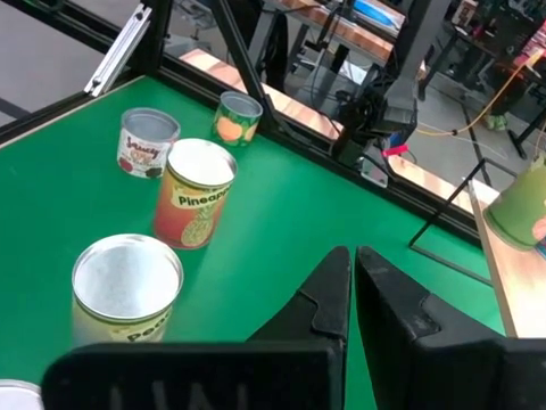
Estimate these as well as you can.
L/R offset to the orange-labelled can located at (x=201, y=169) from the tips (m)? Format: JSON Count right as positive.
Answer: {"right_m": -0.126}
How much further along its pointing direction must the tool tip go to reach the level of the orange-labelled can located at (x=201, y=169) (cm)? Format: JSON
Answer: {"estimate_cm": 24.5}
